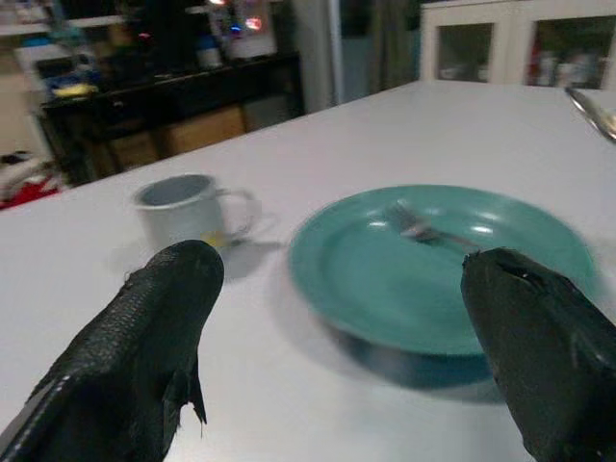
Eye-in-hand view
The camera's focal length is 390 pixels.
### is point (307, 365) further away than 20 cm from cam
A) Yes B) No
A) Yes

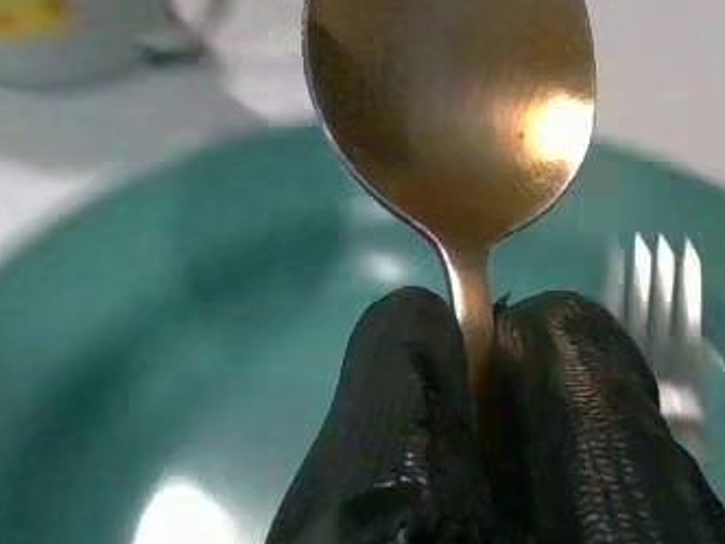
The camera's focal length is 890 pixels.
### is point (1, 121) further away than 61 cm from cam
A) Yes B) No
B) No

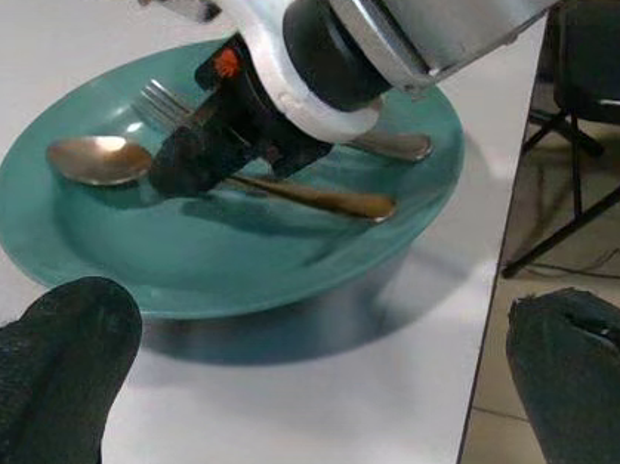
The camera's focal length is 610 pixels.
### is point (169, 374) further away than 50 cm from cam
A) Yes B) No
B) No

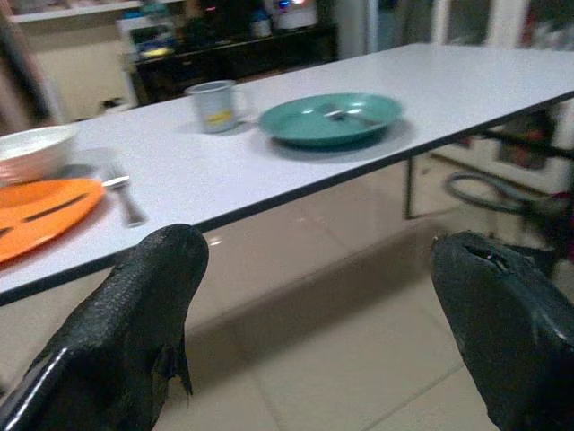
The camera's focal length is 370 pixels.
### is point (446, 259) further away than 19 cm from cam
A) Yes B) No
B) No

